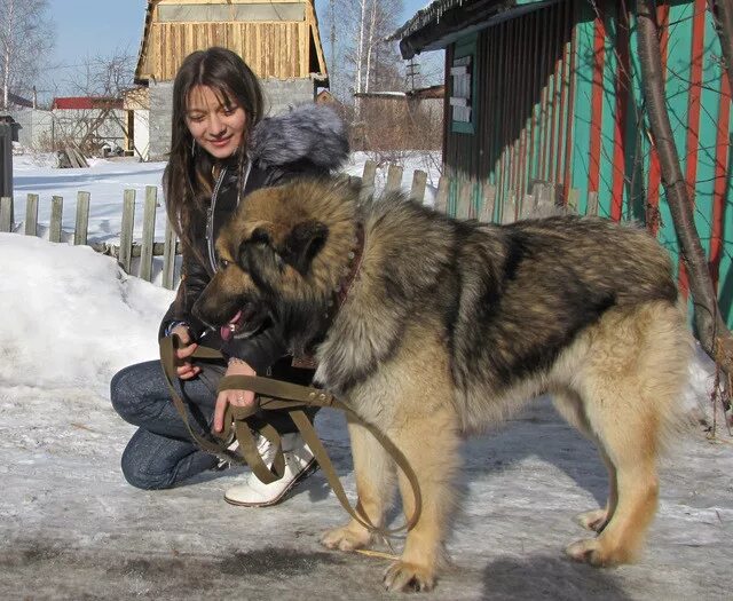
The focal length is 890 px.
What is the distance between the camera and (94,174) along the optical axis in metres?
21.1

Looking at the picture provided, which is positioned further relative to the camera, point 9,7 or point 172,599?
point 9,7

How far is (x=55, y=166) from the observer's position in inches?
992

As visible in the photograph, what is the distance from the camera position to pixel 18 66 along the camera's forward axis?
51594 mm

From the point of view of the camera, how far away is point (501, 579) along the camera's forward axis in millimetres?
3004

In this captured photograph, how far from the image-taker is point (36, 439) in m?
4.38

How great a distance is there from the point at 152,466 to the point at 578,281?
1893mm

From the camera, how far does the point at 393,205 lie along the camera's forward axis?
304cm

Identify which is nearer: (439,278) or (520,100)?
(439,278)

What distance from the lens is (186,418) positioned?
340 cm

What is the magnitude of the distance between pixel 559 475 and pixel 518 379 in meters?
1.10

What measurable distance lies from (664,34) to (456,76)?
591cm

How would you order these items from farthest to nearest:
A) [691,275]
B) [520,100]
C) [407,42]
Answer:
[407,42]
[520,100]
[691,275]

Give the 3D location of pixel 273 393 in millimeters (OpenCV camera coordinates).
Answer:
(-332, 330, 3186)

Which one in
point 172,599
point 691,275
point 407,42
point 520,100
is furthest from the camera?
point 407,42

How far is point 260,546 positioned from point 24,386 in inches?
97.1

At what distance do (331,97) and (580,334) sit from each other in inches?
1112

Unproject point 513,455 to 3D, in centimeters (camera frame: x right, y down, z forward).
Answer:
(72, 76, 438)

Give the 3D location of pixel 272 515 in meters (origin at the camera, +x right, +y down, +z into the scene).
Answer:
(-0.38, 0.86, 3.57)

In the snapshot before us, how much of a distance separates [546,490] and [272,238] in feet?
6.21

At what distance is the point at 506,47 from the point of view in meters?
9.07

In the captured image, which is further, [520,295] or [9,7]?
[9,7]

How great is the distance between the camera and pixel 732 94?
5.18 m
